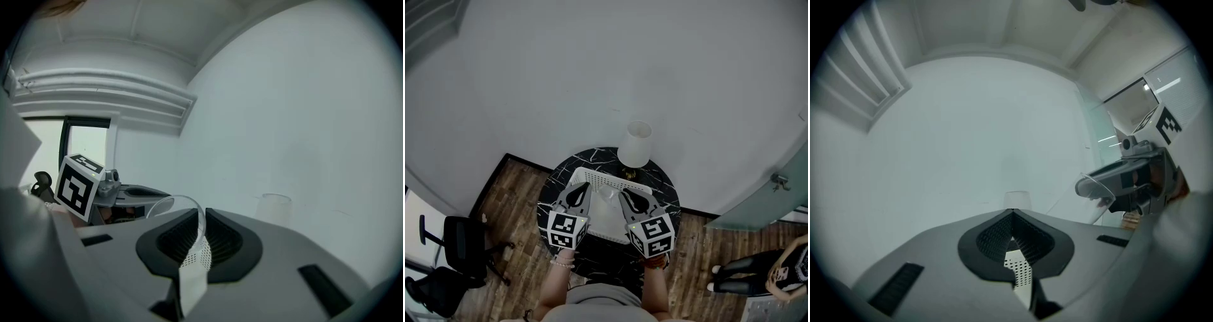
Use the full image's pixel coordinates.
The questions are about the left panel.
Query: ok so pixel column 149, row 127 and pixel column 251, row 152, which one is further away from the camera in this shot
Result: pixel column 149, row 127
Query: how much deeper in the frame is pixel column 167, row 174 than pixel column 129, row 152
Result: about 28.5cm
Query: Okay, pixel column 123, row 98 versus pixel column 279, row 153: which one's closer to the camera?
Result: pixel column 279, row 153
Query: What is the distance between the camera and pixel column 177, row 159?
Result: about 155.3cm
